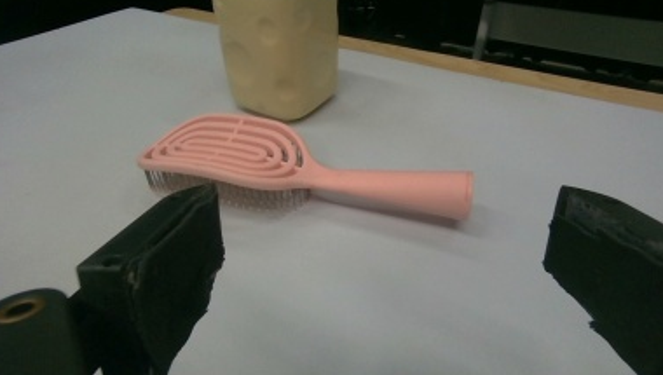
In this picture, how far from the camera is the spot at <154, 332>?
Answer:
6.5 cm or so.
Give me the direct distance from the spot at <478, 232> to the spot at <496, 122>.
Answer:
Looks like 14.5 cm.
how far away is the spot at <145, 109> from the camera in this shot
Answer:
The depth is 36.7 cm.
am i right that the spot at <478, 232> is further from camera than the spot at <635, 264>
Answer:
yes
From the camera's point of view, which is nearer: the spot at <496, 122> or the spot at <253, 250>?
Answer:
The spot at <253, 250> is closer.
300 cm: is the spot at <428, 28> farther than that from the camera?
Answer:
no
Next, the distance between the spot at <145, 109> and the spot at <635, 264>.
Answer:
It comes to 39.1 cm.
